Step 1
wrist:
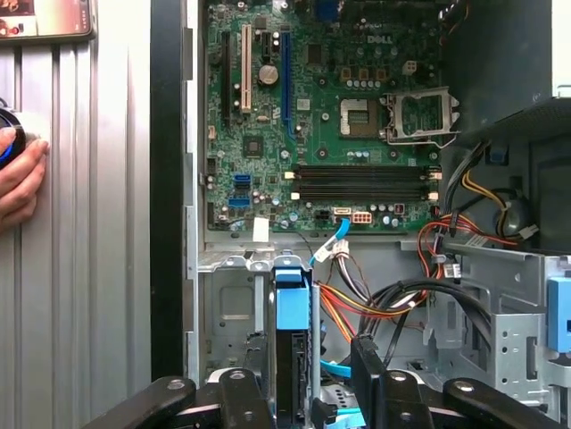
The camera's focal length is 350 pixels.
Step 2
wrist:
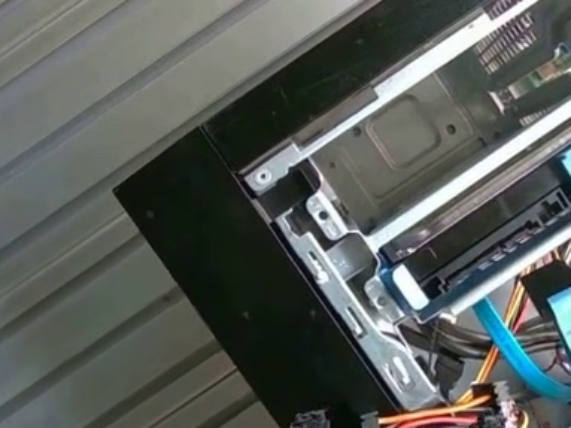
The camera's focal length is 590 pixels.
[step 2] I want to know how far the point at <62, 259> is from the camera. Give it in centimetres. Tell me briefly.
Somewhere near 38.3 centimetres.
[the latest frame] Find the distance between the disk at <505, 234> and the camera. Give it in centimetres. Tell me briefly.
Maybe 20.4 centimetres.
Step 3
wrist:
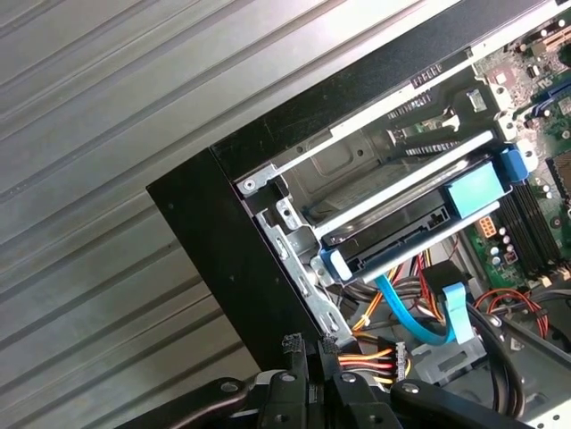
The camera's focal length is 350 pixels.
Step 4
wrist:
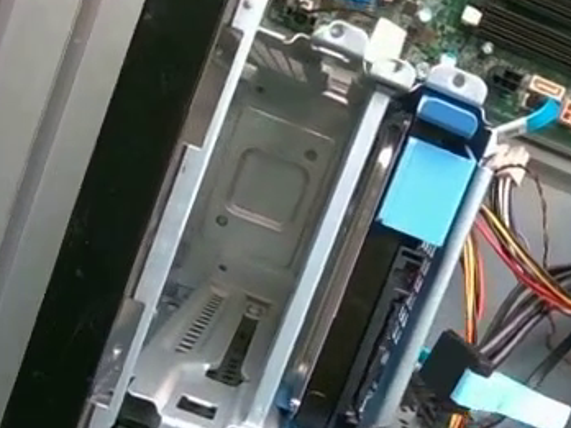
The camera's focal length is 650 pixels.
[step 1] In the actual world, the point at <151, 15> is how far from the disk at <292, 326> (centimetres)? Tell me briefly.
20.6 centimetres or so.
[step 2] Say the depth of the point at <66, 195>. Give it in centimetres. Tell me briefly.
Around 38.1 centimetres.
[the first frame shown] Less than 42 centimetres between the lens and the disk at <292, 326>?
Yes.
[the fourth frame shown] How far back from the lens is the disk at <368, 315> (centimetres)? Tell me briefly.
Approximately 19.3 centimetres.
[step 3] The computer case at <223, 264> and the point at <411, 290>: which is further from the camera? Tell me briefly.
I'd go with the point at <411, 290>.
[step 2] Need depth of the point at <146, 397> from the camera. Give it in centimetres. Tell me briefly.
Roughly 38.2 centimetres.
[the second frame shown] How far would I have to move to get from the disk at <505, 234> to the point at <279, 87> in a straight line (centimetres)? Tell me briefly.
Best guess: 9.5 centimetres.
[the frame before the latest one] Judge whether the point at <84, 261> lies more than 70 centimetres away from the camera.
No.
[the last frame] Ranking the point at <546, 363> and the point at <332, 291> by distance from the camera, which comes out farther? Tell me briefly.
It would be the point at <546, 363>.
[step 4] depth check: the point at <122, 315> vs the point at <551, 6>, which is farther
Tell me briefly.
It's the point at <551, 6>.
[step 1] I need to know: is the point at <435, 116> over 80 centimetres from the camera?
No.
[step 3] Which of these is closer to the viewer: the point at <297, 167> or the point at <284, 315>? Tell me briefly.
The point at <284, 315> is nearer the lens.
